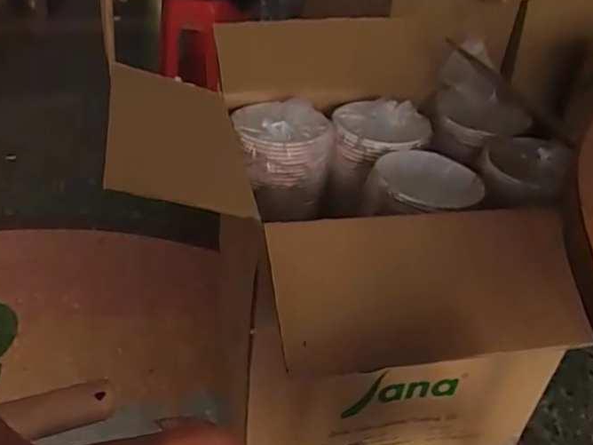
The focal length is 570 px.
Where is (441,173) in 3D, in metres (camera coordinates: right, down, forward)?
(0.219, -0.074, 0.874)

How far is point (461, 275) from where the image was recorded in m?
0.70

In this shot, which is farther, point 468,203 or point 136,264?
point 136,264

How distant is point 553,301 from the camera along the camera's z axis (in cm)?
65.4

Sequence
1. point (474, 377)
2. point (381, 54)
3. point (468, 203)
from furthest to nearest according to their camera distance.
point (381, 54) > point (474, 377) > point (468, 203)

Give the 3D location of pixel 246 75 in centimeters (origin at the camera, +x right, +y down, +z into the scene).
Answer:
(-11.0, -32.2, 124.4)

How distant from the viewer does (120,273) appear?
1545 millimetres

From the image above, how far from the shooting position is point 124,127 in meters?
1.01

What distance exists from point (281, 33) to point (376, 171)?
0.45m

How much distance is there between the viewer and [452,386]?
1.02 metres

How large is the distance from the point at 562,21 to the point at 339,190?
3.524ft

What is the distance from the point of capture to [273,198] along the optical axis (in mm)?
946

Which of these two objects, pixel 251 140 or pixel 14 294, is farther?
pixel 14 294

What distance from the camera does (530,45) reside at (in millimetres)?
1666

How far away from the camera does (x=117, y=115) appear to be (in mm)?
1003

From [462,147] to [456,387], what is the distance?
1.399 feet

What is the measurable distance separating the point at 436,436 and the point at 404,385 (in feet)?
0.63

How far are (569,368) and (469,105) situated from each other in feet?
2.26

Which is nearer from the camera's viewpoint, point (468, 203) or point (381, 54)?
point (468, 203)

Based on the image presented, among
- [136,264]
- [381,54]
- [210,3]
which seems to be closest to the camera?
[381,54]

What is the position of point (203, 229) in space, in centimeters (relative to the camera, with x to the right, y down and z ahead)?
(-27.3, 2.1, 166.1)

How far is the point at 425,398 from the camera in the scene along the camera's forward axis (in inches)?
40.67

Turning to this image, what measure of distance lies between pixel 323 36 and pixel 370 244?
618 millimetres
